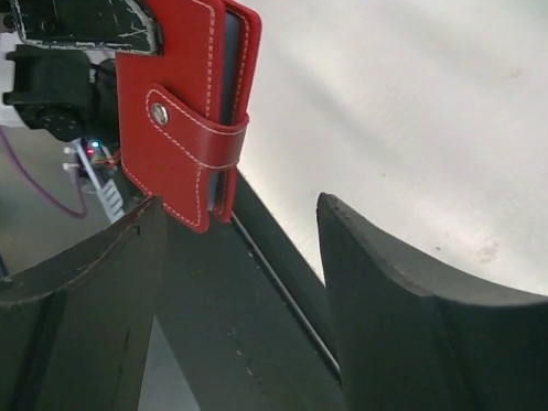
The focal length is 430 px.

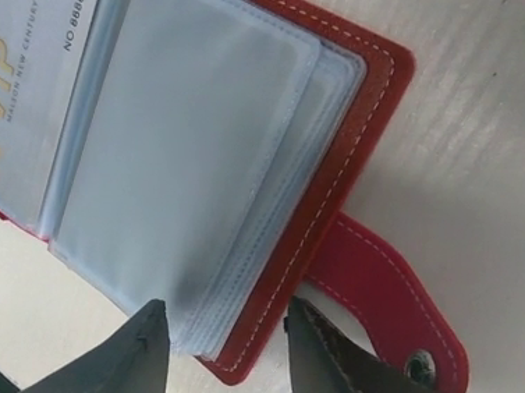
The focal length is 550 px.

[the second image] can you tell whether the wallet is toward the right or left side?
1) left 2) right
1)

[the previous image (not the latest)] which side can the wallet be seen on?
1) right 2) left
2)

